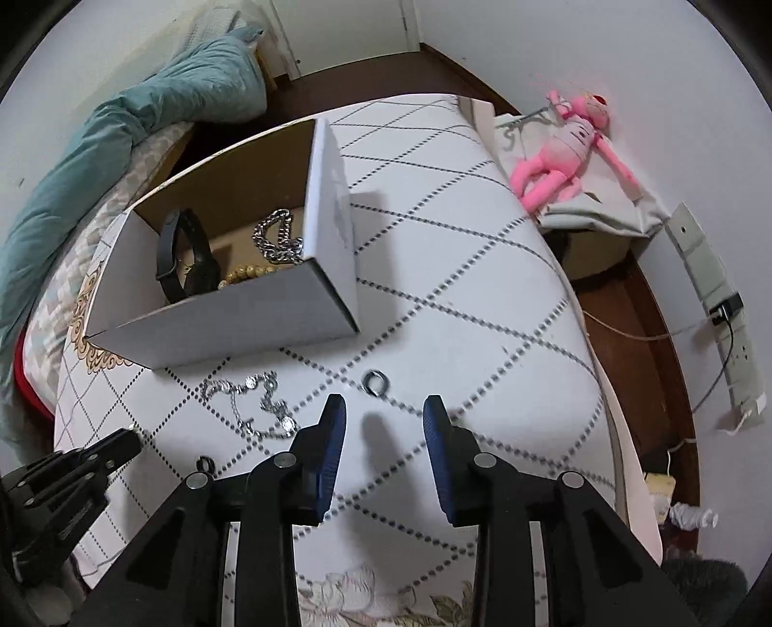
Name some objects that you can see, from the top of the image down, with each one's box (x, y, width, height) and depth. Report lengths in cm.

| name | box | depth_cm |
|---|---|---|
| pink plush toy | [510, 91, 131, 123] | 47.0 |
| white cardboard box | [84, 119, 274, 249] | 17.4 |
| black wristwatch | [155, 208, 66, 95] | 18.0 |
| silver chain bracelet | [252, 208, 51, 56] | 19.1 |
| gold bead bracelet | [218, 265, 59, 24] | 18.5 |
| silver ring | [361, 370, 29, 28] | 15.2 |
| silver chain bracelet | [202, 371, 97, 69] | 14.8 |
| black ring | [196, 455, 20, 21] | 14.5 |

